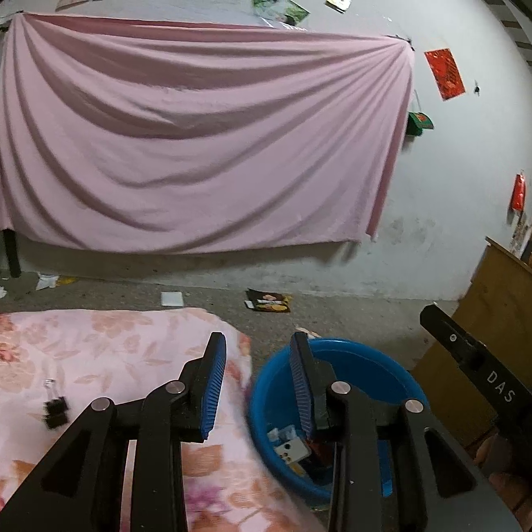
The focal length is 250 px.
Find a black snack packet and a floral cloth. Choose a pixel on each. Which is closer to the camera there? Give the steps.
Black snack packet: at (269, 302), depth ≈ 121.0 cm
Floral cloth: at (48, 348), depth ≈ 19.9 cm
Comparison: 19.9 < 121.0
Answer: floral cloth
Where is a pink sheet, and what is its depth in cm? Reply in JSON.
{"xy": [192, 135], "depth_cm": 78.9}
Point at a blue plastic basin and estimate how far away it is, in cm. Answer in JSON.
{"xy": [359, 354], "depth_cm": 37.7}
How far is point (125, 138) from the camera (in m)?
0.72
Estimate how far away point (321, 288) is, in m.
1.34
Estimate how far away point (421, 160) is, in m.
1.04
